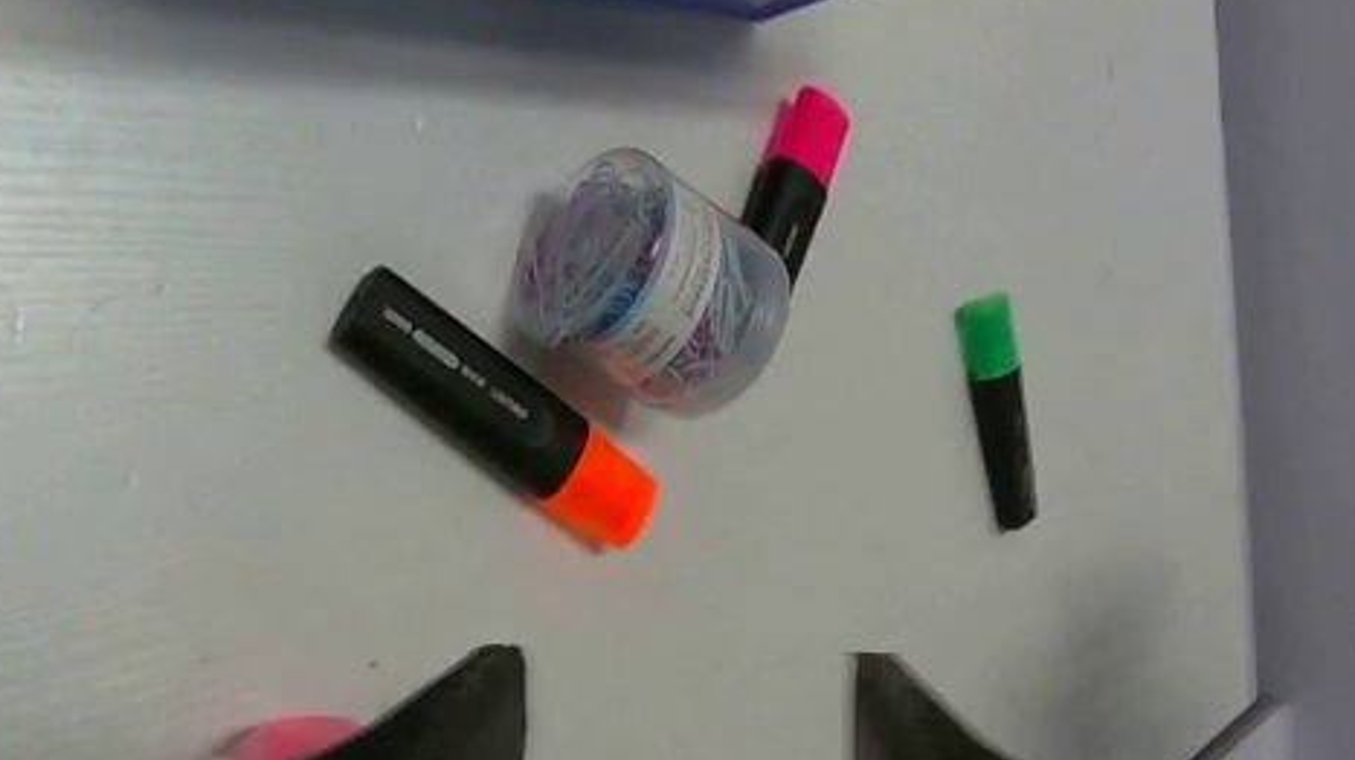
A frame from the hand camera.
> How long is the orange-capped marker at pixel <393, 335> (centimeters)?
10.5 centimeters
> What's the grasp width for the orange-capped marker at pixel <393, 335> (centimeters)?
2.5 centimeters
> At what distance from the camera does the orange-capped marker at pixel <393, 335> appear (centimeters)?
28.5 centimeters
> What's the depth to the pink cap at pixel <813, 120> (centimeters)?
39.9 centimeters
